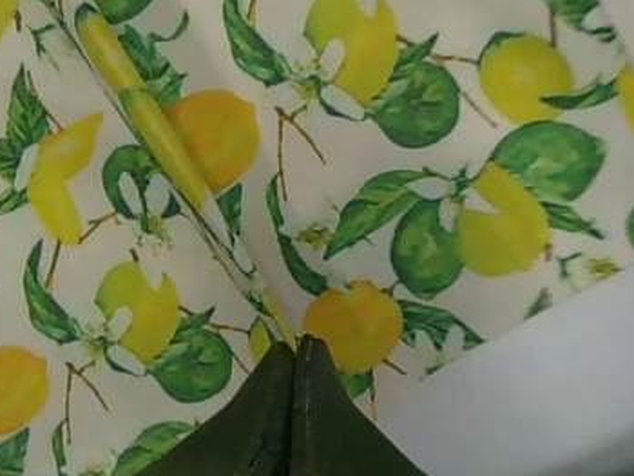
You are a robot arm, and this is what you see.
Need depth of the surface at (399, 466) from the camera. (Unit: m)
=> 0.083 meters
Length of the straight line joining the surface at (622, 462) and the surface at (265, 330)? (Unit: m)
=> 0.099 meters
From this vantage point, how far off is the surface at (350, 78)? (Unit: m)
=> 0.157 meters
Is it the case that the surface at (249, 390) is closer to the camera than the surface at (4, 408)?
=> yes
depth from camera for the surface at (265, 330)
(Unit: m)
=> 0.172 meters
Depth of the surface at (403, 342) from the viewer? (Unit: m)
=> 0.173 meters
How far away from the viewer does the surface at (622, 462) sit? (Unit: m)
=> 0.182 meters
